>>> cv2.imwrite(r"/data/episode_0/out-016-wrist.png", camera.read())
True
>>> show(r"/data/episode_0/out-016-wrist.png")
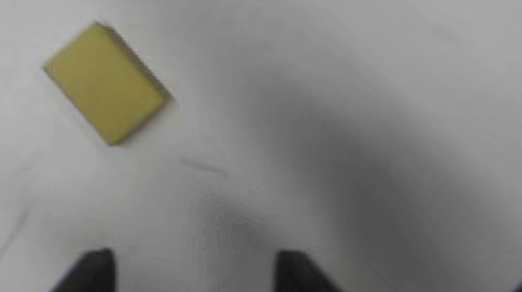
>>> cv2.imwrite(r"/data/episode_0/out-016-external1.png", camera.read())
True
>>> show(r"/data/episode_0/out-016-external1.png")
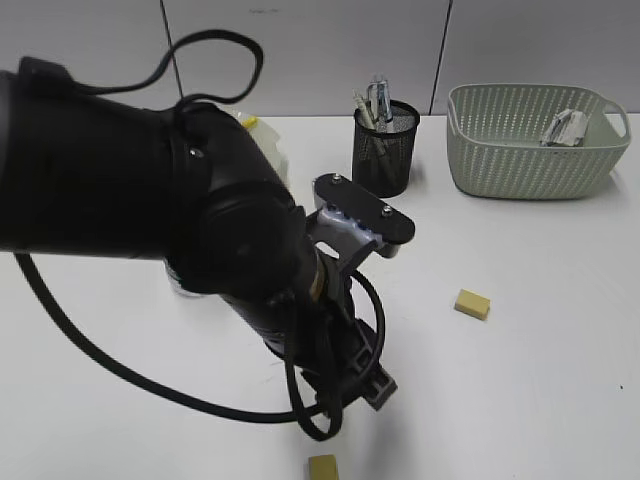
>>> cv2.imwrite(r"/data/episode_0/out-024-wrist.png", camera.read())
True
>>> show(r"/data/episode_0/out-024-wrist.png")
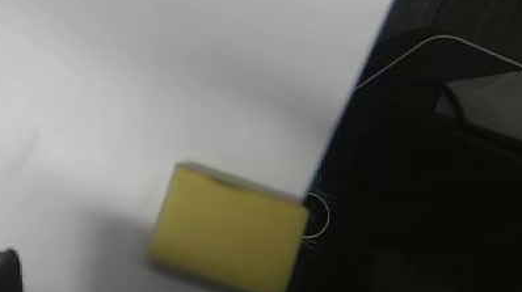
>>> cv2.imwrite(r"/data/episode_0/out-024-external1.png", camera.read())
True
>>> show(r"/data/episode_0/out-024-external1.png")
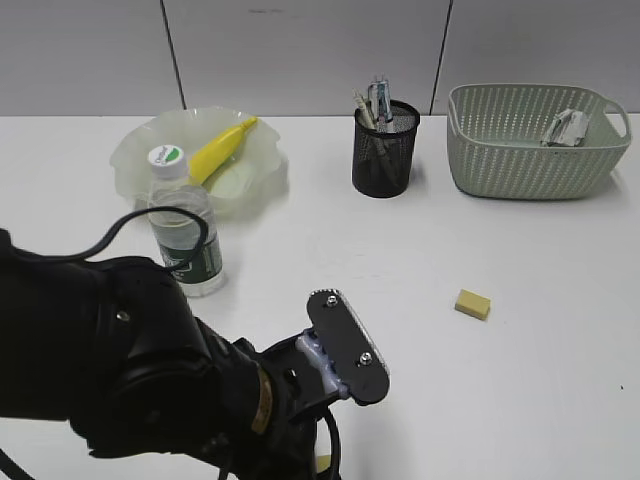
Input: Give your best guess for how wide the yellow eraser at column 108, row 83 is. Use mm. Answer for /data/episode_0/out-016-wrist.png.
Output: about 32 millimetres
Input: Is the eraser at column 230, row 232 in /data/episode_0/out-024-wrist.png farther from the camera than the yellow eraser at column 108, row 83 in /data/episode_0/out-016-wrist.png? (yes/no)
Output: no
